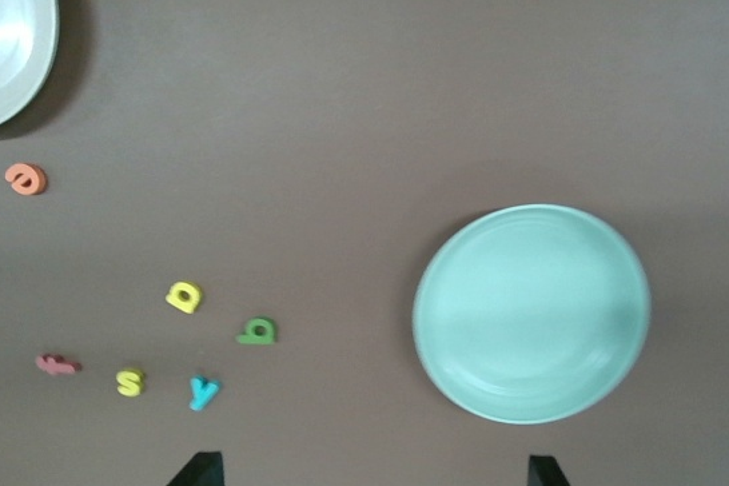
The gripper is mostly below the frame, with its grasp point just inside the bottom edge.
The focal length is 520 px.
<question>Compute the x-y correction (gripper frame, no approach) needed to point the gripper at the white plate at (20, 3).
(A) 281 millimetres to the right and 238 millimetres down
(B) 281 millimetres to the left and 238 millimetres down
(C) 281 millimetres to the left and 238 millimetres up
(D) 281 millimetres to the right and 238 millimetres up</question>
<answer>C</answer>
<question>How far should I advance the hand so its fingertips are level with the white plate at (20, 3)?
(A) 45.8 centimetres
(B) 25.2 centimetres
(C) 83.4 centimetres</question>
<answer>B</answer>
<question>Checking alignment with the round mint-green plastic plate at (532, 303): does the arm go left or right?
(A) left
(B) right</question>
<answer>B</answer>
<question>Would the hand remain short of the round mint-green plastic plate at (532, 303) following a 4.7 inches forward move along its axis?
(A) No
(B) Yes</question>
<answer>B</answer>
